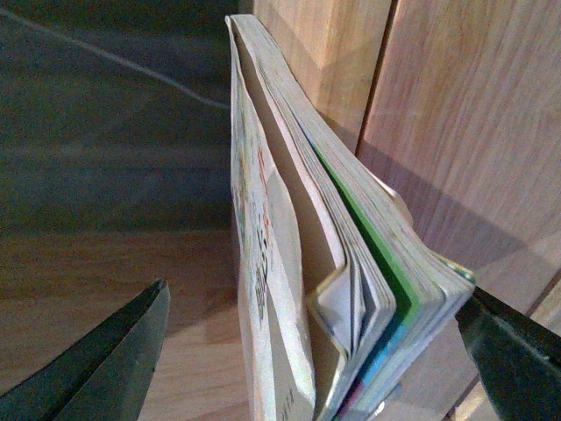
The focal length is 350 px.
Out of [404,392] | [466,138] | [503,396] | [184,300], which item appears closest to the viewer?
[503,396]

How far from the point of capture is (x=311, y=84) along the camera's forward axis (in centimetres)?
11.2

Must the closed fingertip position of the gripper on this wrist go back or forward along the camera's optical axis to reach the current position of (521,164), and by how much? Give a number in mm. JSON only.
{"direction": "forward", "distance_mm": 36}

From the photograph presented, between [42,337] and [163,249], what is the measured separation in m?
0.169

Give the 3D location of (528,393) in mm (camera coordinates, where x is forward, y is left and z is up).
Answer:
(75, -54, -39)

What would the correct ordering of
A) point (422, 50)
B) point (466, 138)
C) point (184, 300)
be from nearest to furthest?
1. point (422, 50)
2. point (466, 138)
3. point (184, 300)

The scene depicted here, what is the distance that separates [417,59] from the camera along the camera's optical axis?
0.104m

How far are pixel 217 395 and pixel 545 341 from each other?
11.67 inches

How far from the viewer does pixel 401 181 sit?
129 mm

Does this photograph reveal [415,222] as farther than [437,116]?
Yes

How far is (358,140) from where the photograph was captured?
0.119 metres

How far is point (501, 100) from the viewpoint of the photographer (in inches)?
4.63

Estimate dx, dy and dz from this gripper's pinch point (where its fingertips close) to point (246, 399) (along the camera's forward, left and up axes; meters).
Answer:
(0.210, 0.038, -0.143)

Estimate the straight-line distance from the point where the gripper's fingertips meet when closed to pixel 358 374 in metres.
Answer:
0.033

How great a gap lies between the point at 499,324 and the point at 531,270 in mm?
129

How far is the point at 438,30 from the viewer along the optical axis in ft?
0.328

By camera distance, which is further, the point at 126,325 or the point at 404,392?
the point at 404,392

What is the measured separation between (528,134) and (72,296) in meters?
0.434

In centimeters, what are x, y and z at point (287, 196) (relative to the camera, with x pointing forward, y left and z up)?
(8.2, -0.2, 0.4)

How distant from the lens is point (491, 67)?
11.0 cm

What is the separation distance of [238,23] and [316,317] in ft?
0.544

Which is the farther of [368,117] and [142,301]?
[368,117]

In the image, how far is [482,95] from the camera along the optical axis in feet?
0.377

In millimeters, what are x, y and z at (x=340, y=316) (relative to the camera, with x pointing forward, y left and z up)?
(62, -11, -18)

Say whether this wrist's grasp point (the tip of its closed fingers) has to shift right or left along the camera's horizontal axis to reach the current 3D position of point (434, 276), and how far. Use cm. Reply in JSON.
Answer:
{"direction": "right", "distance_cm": 1.9}

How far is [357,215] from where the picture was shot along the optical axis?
0.237ft
